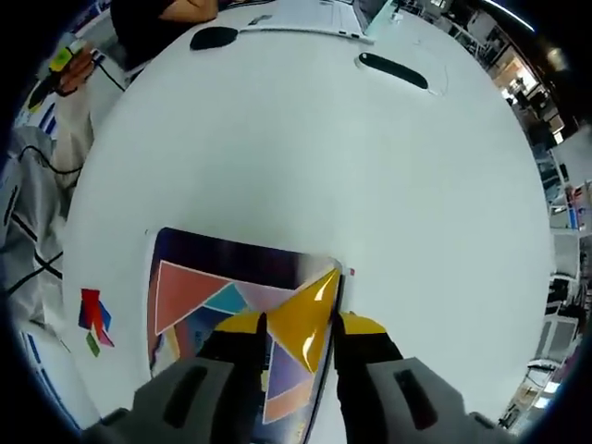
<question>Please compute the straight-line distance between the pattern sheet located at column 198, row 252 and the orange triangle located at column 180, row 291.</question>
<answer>3.5 cm.</answer>
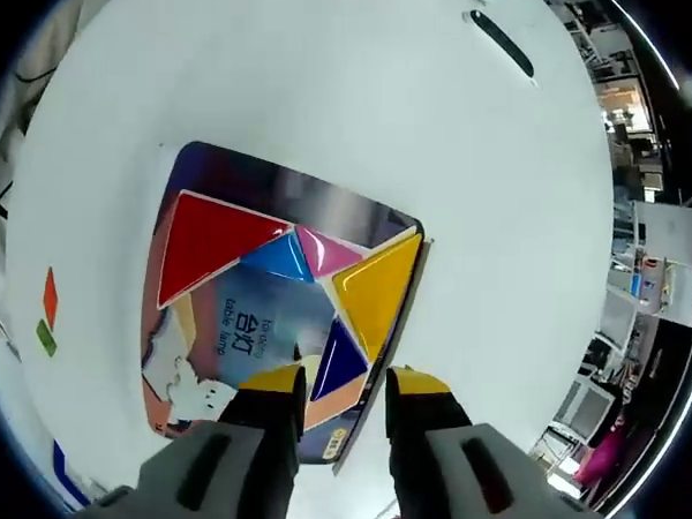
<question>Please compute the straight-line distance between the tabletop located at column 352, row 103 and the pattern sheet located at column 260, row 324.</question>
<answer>14.5 cm.</answer>
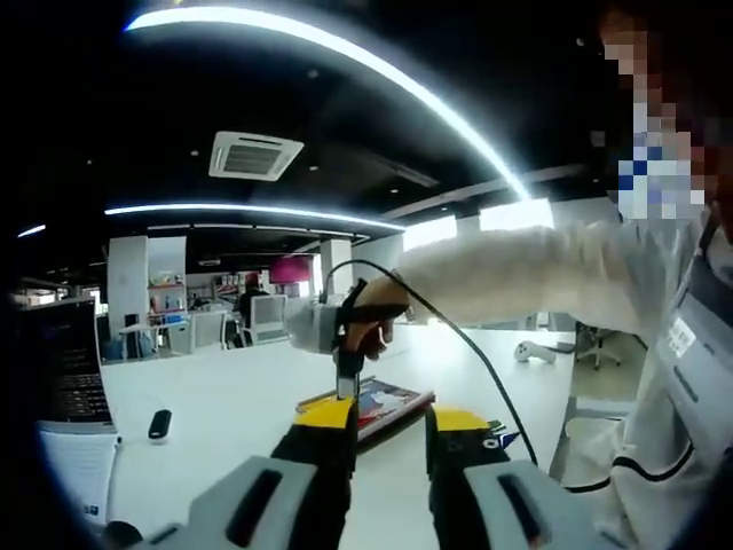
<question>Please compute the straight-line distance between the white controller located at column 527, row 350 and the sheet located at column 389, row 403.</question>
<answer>42.8 cm.</answer>
